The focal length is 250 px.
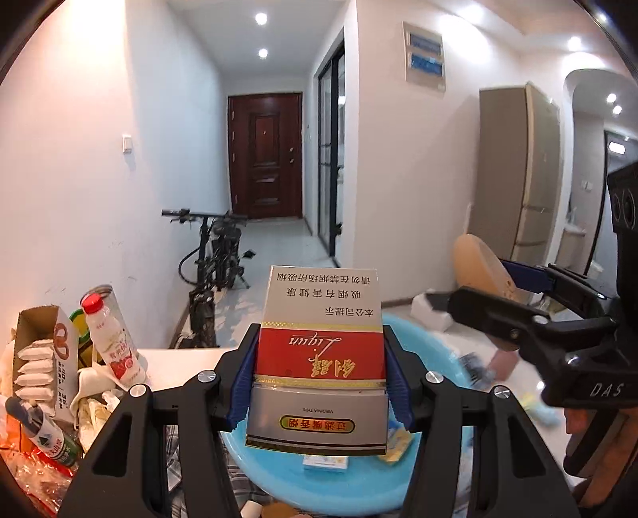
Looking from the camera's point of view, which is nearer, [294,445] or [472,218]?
[294,445]

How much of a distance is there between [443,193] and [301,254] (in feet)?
5.63

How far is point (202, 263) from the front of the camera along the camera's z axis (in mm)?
1236

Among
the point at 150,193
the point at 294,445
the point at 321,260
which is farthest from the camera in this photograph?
the point at 321,260

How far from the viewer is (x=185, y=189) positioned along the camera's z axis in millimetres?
1735

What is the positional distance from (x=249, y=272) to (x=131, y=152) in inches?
64.31

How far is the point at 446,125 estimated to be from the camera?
4.178ft

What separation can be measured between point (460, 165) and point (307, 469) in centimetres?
184.2

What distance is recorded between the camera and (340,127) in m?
2.10

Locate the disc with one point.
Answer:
(483, 271)

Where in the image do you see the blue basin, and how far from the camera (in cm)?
(279, 474), 19.9 cm

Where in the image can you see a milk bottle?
(112,343)

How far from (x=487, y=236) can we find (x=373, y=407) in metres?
1.82

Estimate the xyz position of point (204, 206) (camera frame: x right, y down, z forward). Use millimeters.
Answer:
(-1180, -626, 2311)

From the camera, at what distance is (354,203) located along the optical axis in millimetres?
1464

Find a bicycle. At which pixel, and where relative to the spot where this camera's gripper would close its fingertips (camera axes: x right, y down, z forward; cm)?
(215, 263), offset (-66.9, -5.1, 139.0)

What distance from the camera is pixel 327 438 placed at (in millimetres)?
75

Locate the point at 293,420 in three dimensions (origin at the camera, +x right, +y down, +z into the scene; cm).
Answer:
(-0.9, 5.8, 7.9)

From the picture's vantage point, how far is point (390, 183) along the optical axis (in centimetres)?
140.7

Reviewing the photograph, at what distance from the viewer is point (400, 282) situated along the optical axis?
1.73 meters

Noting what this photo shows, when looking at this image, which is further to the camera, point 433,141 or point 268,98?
point 268,98

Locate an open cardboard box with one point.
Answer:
(40,359)
